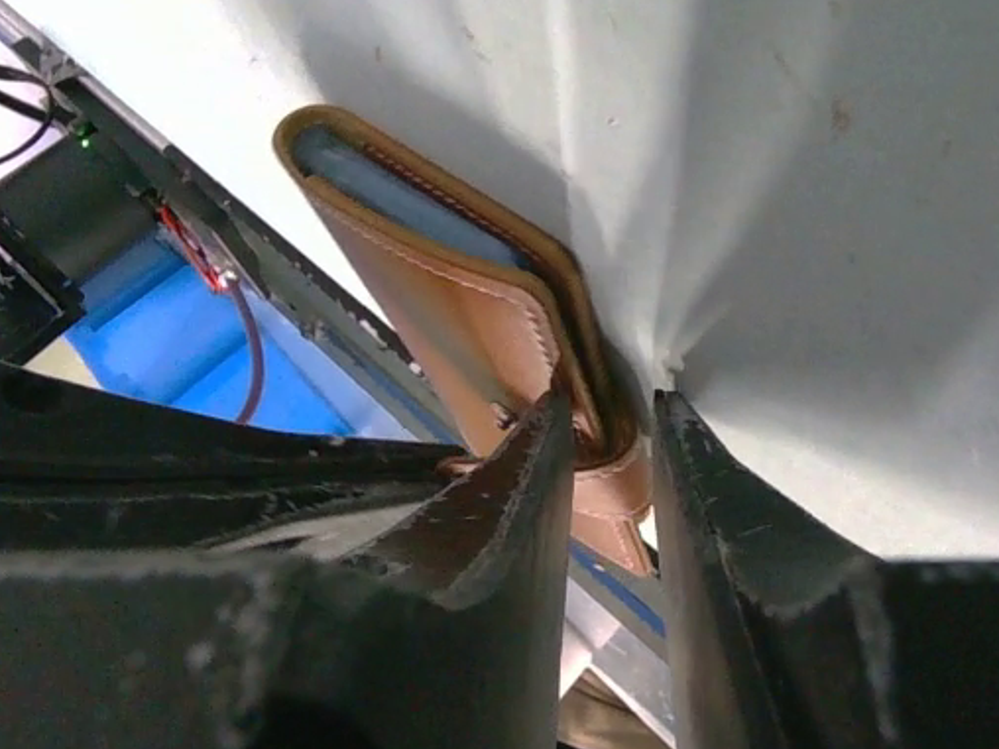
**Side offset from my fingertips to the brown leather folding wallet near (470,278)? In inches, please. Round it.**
It comes to 1 in left.

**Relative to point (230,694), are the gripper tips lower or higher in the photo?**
In the photo, the gripper tips appear higher than point (230,694).

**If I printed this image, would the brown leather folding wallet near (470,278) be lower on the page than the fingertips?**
No.

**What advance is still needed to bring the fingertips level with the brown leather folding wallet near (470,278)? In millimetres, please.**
7 mm more.

